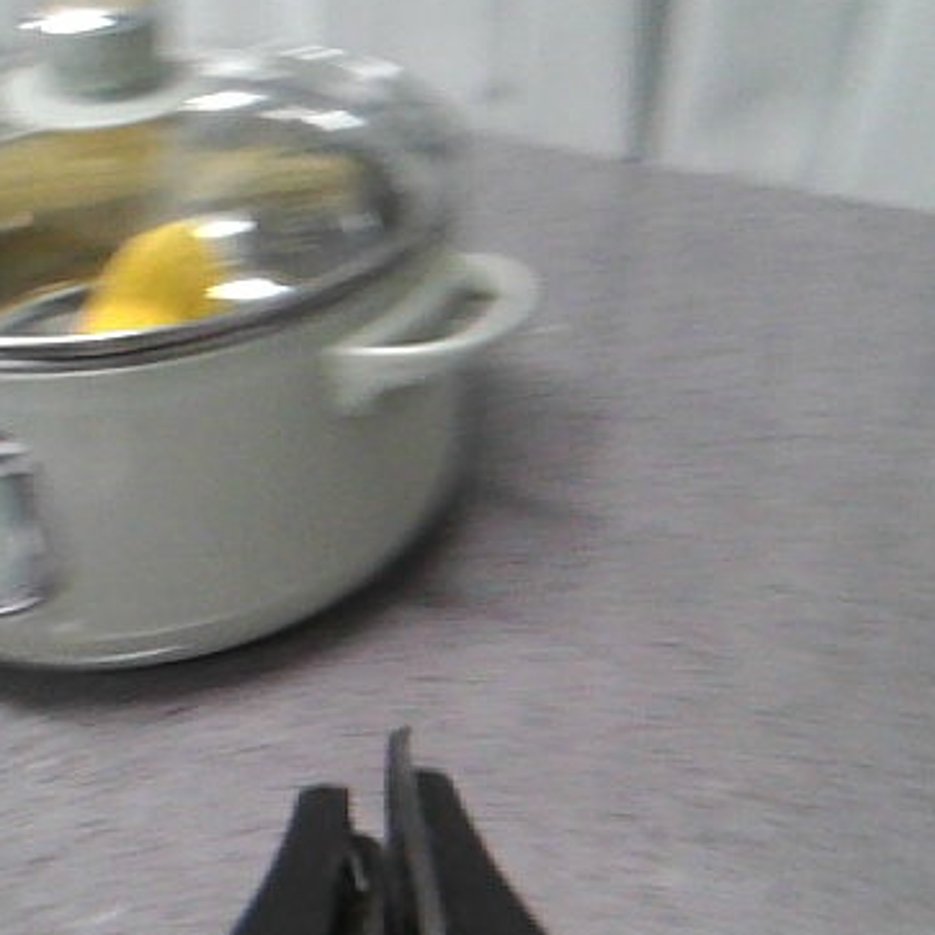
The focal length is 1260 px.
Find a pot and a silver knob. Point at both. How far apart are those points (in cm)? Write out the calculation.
Pot: pixel (109, 400), depth: about 35.6 cm
Silver knob: pixel (91, 27), depth: about 39.0 cm
Gap in the image plane: about 11.8 cm
Depth gap = 39.0 - 35.6 = 3.4 cm
Straight-line distance = sqrt(gap in the image plane^2 + depth gap^2) = sqrt(11.8^2 + 3.4^2) = 12.3 cm
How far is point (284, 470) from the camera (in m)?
0.390
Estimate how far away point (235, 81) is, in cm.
49.5
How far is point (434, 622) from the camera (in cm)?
46.1
